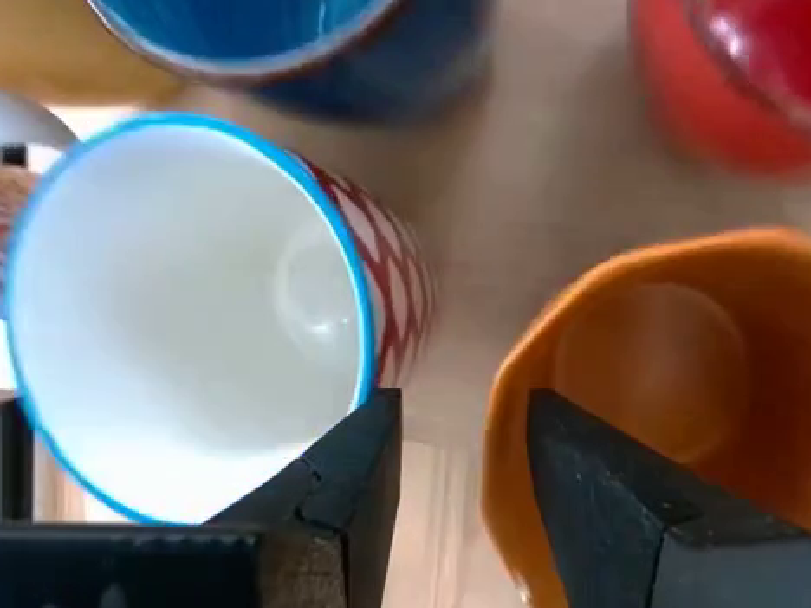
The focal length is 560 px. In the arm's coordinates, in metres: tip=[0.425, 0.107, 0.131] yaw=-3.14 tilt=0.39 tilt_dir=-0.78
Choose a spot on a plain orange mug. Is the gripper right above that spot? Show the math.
Plain orange mug: pixel (728, 399)
Where the gripper would land: (523, 352)
Offset right in the picture ≈ 0.065 m
Offset up in the picture ≈ -0.012 m
Picture right, in the arm's axes = (cos(yaw), sin(yaw)) = (cos(-3.14), sin(-3.14)) = (-1.000, -0.002)
Picture up, in the arm's axes = (-sin(yaw), cos(yaw)) = (0.002, -1.000)
Move = offset right * picture right + offset up * picture up = 0.065 * (-1.000, -0.002) + (-0.012) * (0.002, -1.000) = (-0.065, 0.012) m
Target = tip + move = (0.425, 0.107) + (-0.065, 0.012) = (0.360, 0.119) m
Distance to move = sqrt((-0.065)^2 + 0.012^2) = 0.066 m
Lined up (within 0.02 m)? 0.066 >= 0.02, so no
